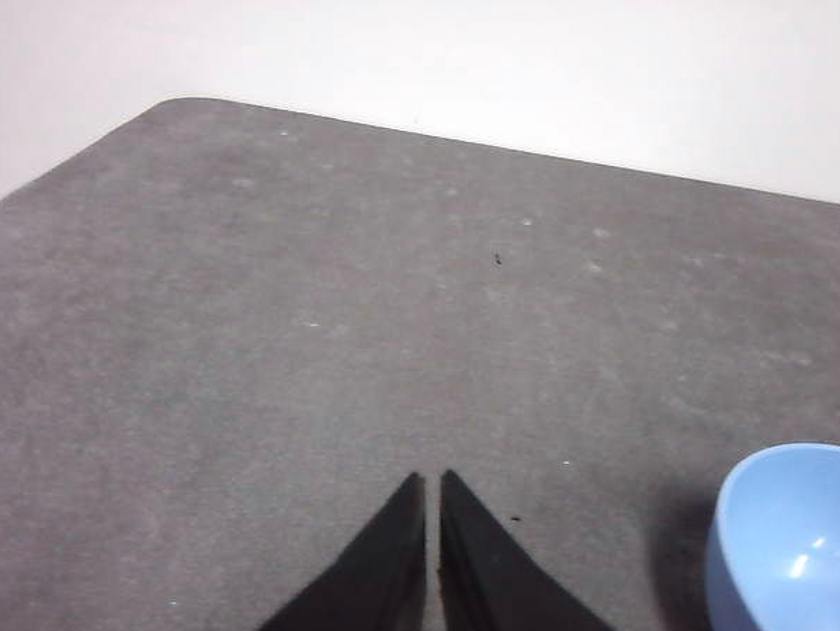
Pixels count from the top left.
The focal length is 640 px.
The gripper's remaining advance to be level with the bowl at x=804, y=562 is 10.8 cm.
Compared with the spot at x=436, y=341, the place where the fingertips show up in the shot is lower.
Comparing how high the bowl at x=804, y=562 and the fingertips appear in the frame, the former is lower.
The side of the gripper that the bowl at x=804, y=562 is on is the right.
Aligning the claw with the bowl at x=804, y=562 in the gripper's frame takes 15.1 cm right and 10.7 cm down.
